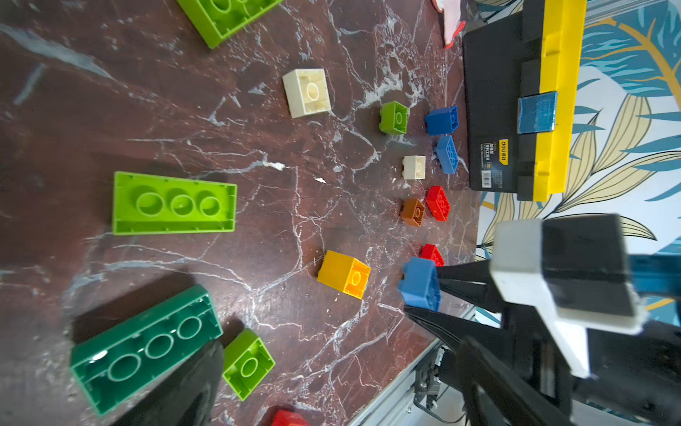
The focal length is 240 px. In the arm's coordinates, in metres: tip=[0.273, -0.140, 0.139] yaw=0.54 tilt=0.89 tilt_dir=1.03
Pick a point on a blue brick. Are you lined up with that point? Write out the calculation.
Blue brick: pixel (419, 284)
Spot straight below the gripper: (218, 273)
Error right in the picture ≈ 0.109 m
Error up in the picture ≈ -0.012 m
Picture right, in the arm's axes = (cos(yaw), sin(yaw)) = (cos(0.54), sin(0.54)) = (0.858, 0.514)
Picture up, in the arm's axes = (-sin(yaw), cos(yaw)) = (-0.514, 0.858)
Move = error right * picture right + error up * picture up = 0.109 * (0.858, 0.514) + (-0.012) * (-0.514, 0.858) = (0.100, 0.046) m
New position = tip + move = (0.273, -0.140) + (0.100, 0.046) = (0.373, -0.094) m
Length of the move = sqrt(0.100^2 + 0.046^2) = 0.110 m
Lined up (within 0.02 m)? 0.110 >= 0.02, so no
